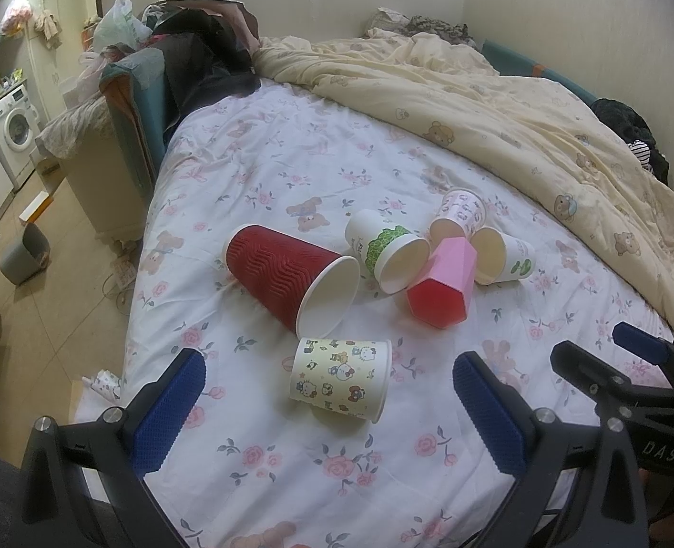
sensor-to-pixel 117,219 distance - 74.5 cm
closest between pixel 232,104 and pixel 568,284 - pixel 568,284
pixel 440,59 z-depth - 86.3 cm
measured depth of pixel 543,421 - 6.1 cm
